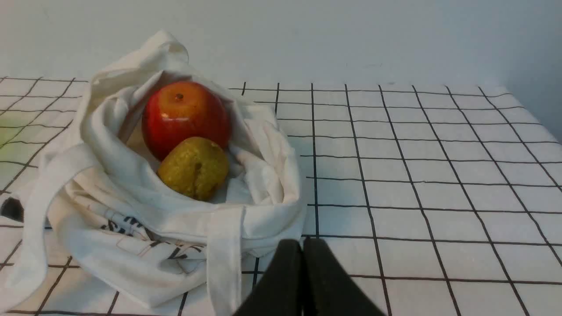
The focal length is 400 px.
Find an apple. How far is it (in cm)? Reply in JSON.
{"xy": [186, 113], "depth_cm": 36.5}
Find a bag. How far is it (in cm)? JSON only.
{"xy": [159, 242], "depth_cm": 27.1}
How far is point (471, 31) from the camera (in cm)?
58.6
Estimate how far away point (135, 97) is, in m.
0.377
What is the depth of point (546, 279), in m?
0.327
